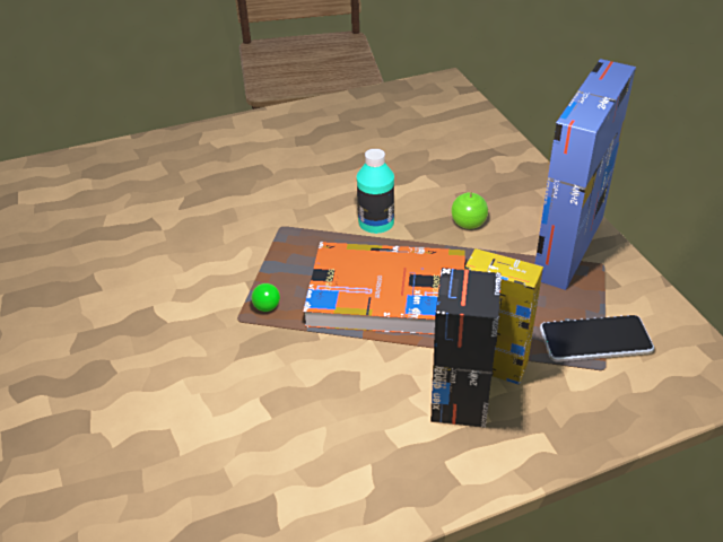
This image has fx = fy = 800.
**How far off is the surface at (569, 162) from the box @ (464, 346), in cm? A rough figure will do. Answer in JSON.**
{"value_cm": 31}

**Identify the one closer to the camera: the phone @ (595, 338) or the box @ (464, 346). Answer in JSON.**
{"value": "box"}

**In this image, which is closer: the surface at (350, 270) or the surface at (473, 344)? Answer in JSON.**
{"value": "surface at (473, 344)"}

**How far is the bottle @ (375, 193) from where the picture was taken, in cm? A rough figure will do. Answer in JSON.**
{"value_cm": 125}

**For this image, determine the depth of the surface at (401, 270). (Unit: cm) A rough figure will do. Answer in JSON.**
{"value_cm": 119}

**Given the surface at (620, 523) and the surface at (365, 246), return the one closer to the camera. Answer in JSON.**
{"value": "surface at (365, 246)"}

